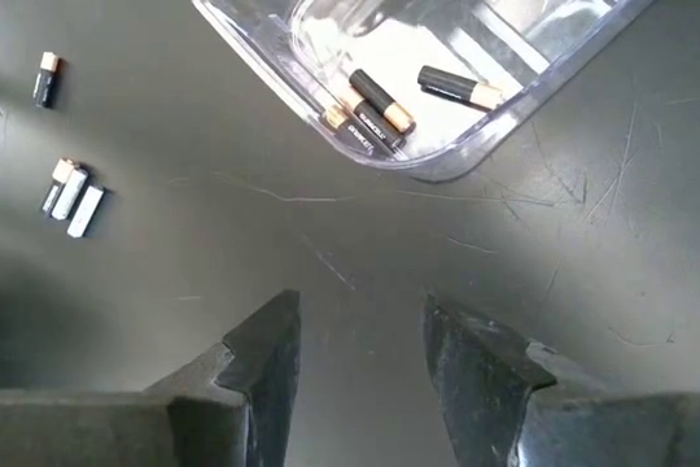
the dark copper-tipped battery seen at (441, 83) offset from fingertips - 5.6 cm right, 5.3 cm up, 14.1 cm forward.
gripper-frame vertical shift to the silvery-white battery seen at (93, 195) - 2.6 cm down.
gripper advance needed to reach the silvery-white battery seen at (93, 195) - 21.0 cm.
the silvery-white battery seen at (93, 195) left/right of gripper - Left.
